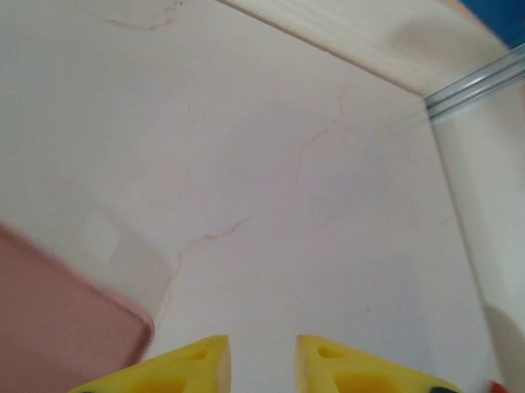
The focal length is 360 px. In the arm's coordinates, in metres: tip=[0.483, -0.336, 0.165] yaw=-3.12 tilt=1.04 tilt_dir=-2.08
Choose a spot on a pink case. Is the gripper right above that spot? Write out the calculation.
Pink case: at (45, 332)
Going straight down, the gripper lands at: (92, 361)
Offset right in the image ≈ -0.026 m
Offset up in the image ≈ 0.014 m
Image right, in the arm's axes = (cos(yaw), sin(yaw)) = (cos(-3.12), sin(-3.12)) = (-1.000, -0.022)
Image up, in the arm's axes = (-sin(yaw), cos(yaw)) = (0.022, -1.000)
Move = offset right · image right + offset up · image up = -0.026 · (-1.000, -0.022) + 0.014 · (0.022, -1.000) = (0.026, -0.013) m
New position = tip + move = (0.483, -0.336) + (0.026, -0.013) = (0.509, -0.349) m
Length of the move = √(0.026² + (-0.013)²) = 0.029 m
Lined up (within 0.02 m)? 0.029 ≥ 0.02, so no
